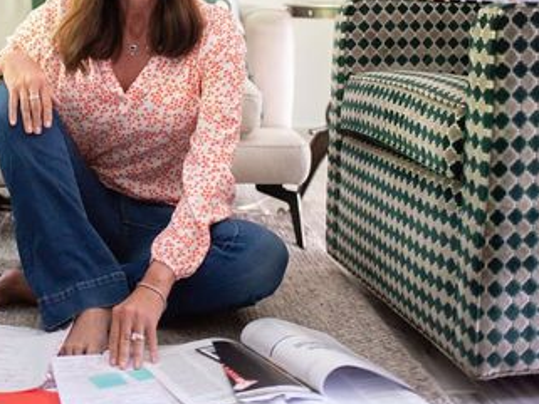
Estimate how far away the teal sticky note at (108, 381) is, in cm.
139.6
